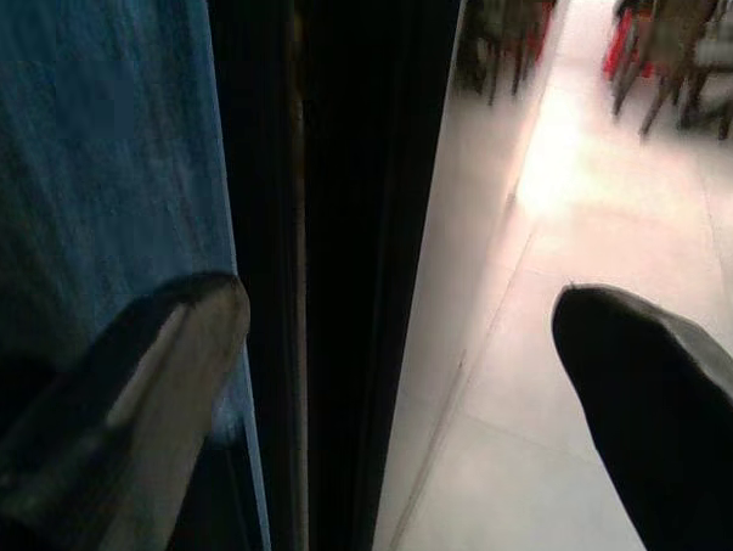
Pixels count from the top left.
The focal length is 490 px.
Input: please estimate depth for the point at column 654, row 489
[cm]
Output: 7.4 centimeters
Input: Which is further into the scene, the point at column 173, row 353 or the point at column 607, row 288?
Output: the point at column 607, row 288
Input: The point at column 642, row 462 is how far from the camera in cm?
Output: 7.7 centimeters
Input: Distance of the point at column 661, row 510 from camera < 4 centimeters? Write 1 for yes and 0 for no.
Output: 0
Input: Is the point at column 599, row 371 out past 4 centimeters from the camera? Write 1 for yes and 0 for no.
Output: 1
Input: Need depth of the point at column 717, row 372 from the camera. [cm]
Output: 6.5 centimeters
